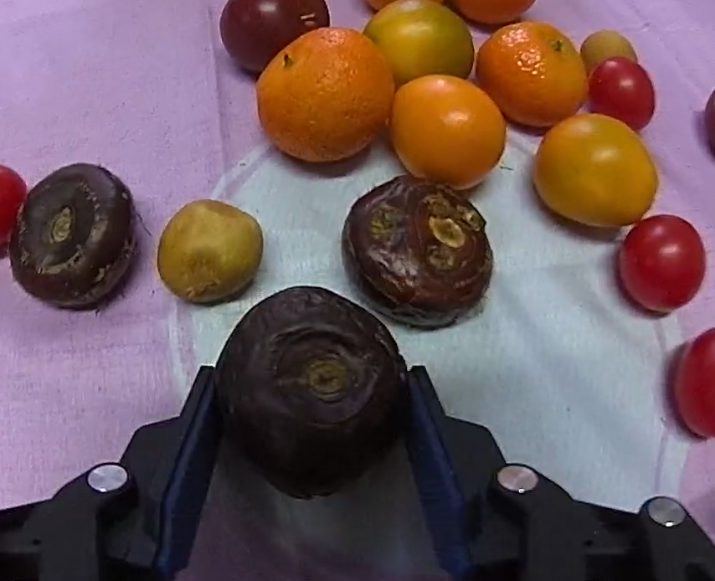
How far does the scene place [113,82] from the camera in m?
0.174

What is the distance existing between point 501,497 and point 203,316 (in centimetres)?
9.3

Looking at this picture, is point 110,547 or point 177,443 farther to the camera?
point 177,443

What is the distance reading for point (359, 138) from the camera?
5.76 inches

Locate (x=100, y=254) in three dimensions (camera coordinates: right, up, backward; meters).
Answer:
(-0.067, 0.009, -0.124)

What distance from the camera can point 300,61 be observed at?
138 millimetres

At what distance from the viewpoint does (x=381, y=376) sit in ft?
0.356

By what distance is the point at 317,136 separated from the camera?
0.143 metres

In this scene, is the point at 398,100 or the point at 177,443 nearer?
the point at 177,443

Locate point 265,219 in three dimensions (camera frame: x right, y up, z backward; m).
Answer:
(-0.028, 0.021, -0.153)

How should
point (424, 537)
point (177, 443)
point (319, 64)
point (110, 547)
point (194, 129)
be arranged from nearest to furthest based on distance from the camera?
point (110, 547)
point (177, 443)
point (424, 537)
point (319, 64)
point (194, 129)

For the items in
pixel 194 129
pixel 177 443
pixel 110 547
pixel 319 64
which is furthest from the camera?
pixel 194 129

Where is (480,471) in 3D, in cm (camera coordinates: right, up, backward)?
(2.2, -3.2, -8.6)

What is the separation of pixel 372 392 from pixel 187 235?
0.196 feet

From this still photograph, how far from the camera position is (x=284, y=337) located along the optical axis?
4.26 inches

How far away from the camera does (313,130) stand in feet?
0.465

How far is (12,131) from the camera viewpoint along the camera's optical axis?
0.525ft

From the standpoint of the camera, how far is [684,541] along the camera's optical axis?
62 millimetres

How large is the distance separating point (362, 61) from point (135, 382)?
0.111 meters

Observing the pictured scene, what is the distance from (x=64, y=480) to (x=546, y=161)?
16.5 centimetres

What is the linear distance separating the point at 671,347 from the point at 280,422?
12.6cm

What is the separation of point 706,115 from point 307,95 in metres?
0.183

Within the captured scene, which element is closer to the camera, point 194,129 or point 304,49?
point 304,49
